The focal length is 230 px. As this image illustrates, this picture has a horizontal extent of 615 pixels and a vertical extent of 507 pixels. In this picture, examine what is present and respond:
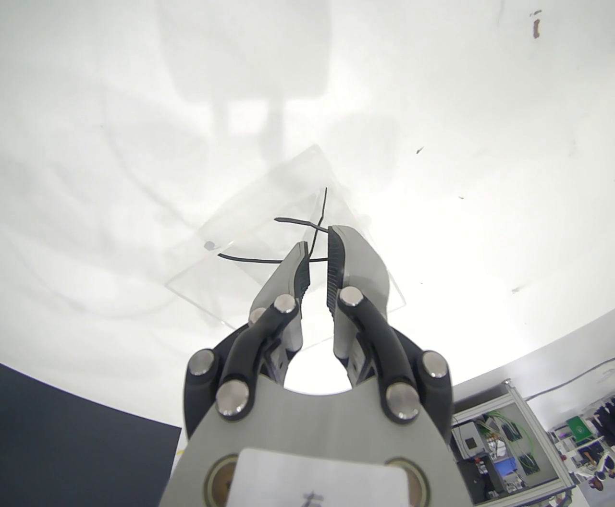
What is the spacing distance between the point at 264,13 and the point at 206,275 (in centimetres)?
15.1

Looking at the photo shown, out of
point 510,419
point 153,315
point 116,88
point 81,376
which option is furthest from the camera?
point 510,419

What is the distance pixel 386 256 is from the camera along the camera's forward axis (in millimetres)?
169

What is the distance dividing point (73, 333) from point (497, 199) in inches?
14.50

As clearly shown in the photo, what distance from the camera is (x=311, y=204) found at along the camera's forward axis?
0.456 ft

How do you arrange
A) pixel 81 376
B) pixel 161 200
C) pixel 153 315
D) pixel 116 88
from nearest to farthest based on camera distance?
pixel 116 88
pixel 161 200
pixel 153 315
pixel 81 376

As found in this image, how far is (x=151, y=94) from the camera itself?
0.10 metres

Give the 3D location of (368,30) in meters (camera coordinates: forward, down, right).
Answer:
(0.093, -0.089, 0.024)

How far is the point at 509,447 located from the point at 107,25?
11.382ft

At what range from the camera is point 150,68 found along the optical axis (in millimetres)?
92

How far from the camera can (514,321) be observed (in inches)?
9.67

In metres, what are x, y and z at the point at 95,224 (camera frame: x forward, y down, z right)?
(0.131, -0.009, -0.134)

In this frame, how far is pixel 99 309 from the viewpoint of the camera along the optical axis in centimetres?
17.3

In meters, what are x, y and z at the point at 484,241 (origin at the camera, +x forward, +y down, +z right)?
(0.171, 0.001, 0.131)

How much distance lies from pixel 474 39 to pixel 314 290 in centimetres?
17.5

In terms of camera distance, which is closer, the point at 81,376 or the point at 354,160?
the point at 354,160

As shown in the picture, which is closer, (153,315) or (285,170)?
(285,170)

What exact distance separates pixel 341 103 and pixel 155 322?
0.22 metres

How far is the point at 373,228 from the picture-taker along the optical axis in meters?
0.15

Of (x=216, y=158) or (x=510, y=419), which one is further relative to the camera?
(x=510, y=419)

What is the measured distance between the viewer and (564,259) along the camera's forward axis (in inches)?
7.66

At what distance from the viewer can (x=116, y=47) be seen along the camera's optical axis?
86 millimetres

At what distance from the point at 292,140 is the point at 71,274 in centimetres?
18.5
